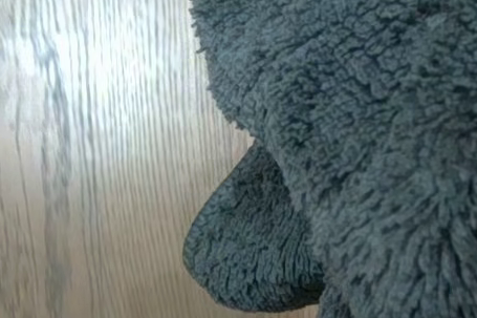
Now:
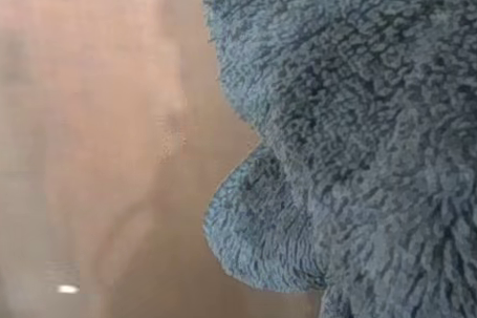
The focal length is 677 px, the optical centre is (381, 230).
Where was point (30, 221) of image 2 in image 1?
out of view
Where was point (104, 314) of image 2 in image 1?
out of view
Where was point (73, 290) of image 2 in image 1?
out of view
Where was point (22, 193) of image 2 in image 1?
out of view
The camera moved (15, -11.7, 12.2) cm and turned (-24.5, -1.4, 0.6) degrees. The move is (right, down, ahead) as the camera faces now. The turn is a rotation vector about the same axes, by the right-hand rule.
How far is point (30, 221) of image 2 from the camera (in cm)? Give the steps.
Match in image 1: out of view, so can't triangulate
Depth by eye ≈ 49.6 cm
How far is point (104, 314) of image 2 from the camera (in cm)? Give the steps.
Match in image 1: out of view, so can't triangulate
Depth by eye ≈ 52.4 cm
